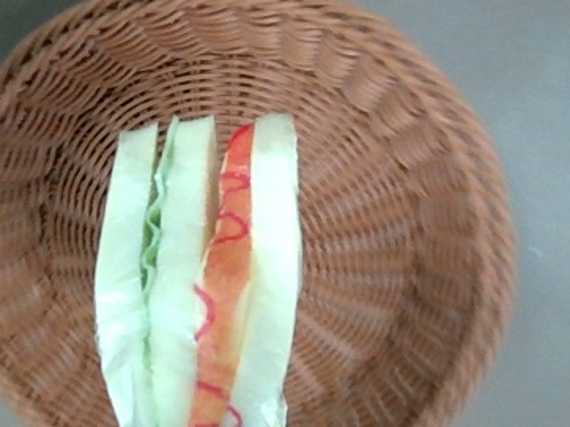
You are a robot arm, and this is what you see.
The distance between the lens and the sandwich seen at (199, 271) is 5.1 inches.
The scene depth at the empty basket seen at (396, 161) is 13.0 inches.
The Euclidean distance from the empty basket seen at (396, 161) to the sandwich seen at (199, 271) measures 8.6 inches.
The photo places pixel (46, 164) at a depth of 13.2 inches.
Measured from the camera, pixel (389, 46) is 10.8 inches away.
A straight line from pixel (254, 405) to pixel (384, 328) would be 9.6 inches long.
